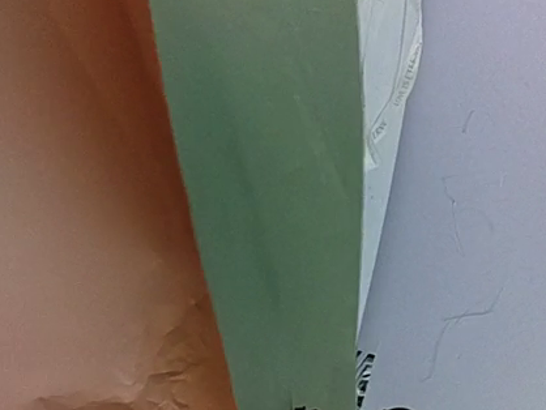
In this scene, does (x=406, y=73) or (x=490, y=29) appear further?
(x=490, y=29)

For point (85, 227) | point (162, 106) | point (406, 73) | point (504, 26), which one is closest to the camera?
point (85, 227)

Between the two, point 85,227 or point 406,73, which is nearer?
point 85,227

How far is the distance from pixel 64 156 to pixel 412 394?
0.765m

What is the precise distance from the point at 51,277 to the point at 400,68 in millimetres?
582

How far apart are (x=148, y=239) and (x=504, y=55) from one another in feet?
2.378

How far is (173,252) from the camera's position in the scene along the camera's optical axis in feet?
0.678

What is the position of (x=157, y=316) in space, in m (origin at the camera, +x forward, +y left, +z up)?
(0.204, 0.055, -0.053)

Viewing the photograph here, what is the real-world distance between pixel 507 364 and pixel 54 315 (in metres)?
0.748

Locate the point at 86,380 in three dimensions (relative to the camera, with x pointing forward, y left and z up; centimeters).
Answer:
(16.6, 7.9, -7.3)

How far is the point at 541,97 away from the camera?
2.135 feet

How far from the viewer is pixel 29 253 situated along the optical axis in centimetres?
13.2

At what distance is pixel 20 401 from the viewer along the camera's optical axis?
0.134 m

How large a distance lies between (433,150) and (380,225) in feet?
0.534

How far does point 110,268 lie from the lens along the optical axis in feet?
0.556

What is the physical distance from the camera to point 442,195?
0.721 meters

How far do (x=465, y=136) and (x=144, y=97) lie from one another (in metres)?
0.663

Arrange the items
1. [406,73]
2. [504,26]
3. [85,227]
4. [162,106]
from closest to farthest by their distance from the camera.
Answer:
1. [85,227]
2. [162,106]
3. [406,73]
4. [504,26]

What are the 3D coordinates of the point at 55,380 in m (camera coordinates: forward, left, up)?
(0.149, 0.085, -0.068)

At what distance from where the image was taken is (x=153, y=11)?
6.25 inches

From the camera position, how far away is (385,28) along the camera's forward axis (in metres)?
0.505

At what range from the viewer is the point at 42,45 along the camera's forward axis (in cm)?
12.0
